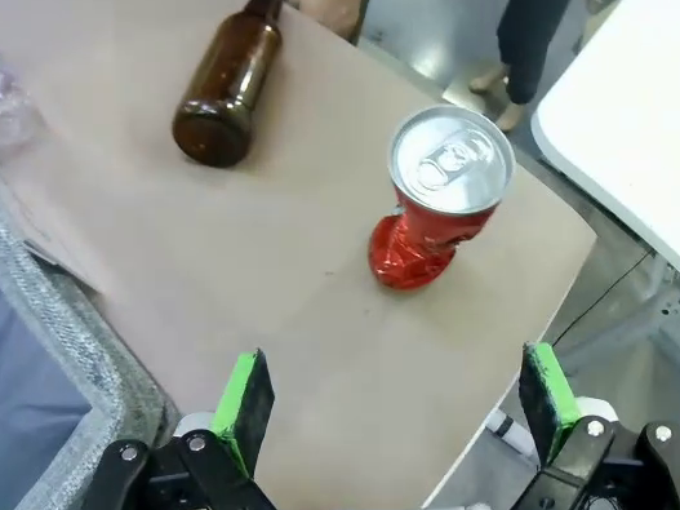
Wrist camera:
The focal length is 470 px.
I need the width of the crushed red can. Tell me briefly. 4.0 centimetres or so.
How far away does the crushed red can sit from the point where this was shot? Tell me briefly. It's about 18.9 centimetres away.
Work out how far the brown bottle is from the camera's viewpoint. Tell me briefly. Around 26.3 centimetres.
